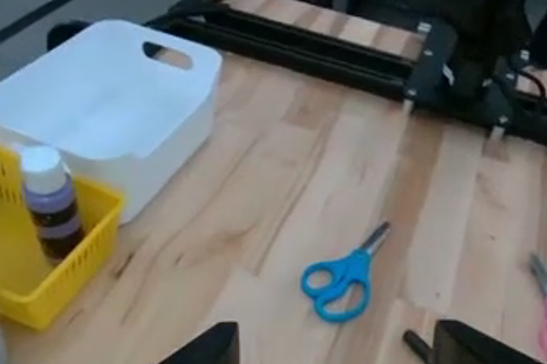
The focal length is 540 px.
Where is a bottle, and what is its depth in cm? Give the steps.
Location: (46, 174)
Endpoints: (29, 207), (73, 197)
Apparent size = √((73 − 29)² + (207 − 197)²) = 45 px
Physical size ≈ 3.0 cm
Distance = focal length × physical size ÷ apparent size = 540 × 3.0 ÷ 45 = 36.0 cm
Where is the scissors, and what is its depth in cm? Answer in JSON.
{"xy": [350, 267], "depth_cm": 45.3}
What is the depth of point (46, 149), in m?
0.362
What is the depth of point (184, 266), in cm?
44.1
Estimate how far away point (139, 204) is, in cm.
46.5
